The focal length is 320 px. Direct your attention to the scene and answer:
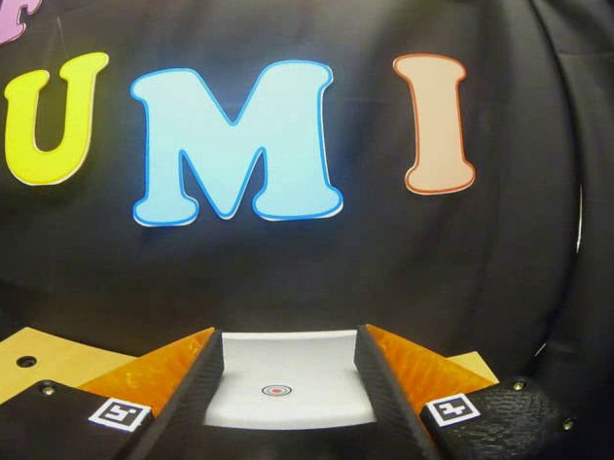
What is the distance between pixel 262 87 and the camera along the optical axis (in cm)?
44.7

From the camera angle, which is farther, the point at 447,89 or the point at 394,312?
the point at 394,312

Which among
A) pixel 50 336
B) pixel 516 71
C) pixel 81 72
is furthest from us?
pixel 50 336

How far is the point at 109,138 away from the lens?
1.470ft

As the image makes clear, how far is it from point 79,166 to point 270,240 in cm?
39.4

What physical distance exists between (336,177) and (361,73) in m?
0.212

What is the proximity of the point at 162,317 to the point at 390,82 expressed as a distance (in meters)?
0.650

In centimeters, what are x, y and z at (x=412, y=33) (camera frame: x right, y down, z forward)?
(20.8, -41.2, 45.0)

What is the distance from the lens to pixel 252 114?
45.4cm

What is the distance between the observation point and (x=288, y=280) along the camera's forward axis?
0.535 m

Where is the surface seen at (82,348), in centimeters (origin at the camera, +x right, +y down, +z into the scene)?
(-51.7, 33.9, 53.8)

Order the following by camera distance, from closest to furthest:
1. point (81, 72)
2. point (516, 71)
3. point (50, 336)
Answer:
1. point (81, 72)
2. point (516, 71)
3. point (50, 336)

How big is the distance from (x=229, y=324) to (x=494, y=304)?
57.2cm

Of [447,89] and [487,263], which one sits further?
[487,263]

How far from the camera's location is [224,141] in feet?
1.507

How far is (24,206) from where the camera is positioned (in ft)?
1.497

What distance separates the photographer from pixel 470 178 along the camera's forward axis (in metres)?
0.528

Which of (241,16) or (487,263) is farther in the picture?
(487,263)

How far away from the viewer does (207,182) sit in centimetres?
47.3

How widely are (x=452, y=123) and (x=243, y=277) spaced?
494 mm

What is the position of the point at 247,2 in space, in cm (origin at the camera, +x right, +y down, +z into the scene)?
(-10.4, -47.1, 41.6)

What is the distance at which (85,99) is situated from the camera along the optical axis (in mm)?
425

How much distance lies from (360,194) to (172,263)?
353 millimetres
